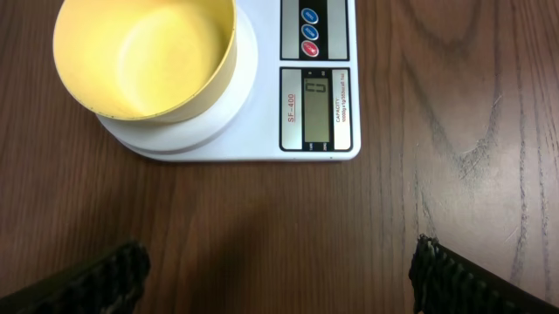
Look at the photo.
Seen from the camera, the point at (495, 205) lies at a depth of 208 millimetres.
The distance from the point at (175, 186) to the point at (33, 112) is 167 millimetres.
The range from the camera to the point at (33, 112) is 271 millimetres.
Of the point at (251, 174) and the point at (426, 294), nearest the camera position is the point at (426, 294).
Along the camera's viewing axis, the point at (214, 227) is 229 millimetres out.
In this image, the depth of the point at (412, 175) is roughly 219 millimetres.
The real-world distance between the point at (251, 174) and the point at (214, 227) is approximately 51 millimetres.
